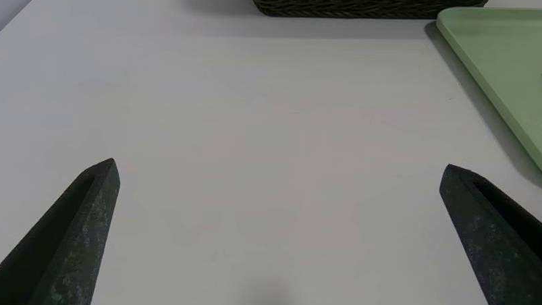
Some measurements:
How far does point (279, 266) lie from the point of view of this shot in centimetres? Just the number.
21.2

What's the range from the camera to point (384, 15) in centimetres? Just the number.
46.4

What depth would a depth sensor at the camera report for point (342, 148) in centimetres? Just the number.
28.9

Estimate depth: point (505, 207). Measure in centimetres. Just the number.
10.3

